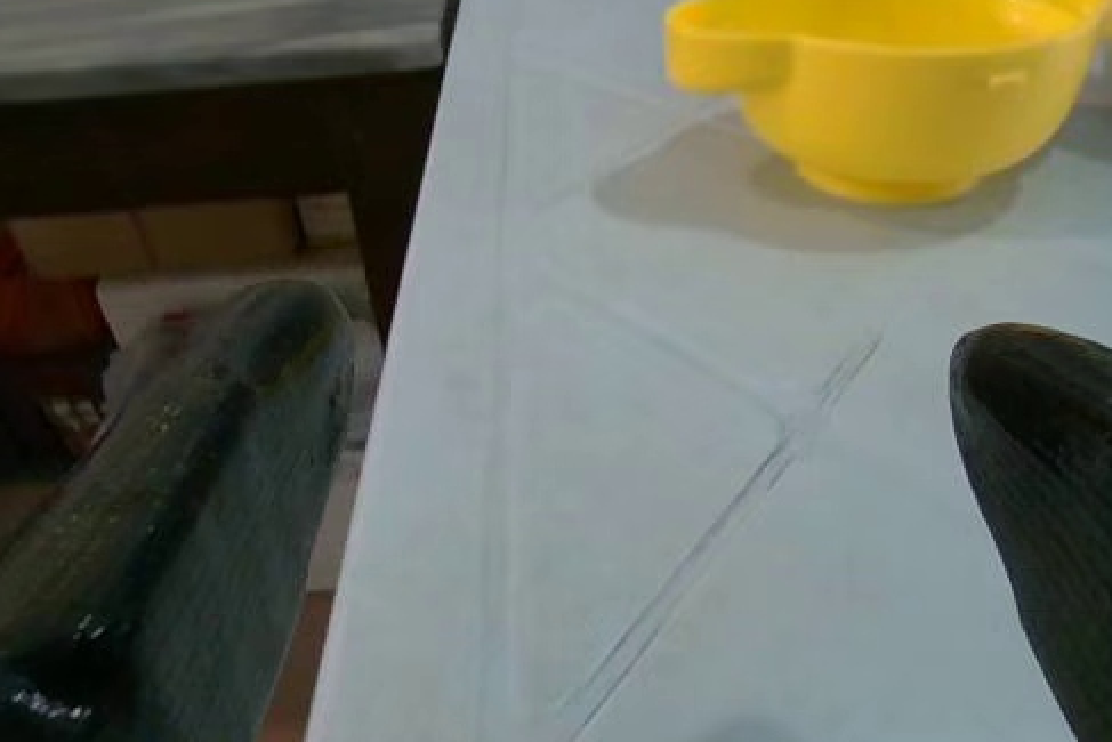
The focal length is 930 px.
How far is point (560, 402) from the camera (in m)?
0.212
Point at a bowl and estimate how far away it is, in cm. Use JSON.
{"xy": [907, 74], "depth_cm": 24.5}
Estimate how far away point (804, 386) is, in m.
0.212
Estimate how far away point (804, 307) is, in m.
0.238
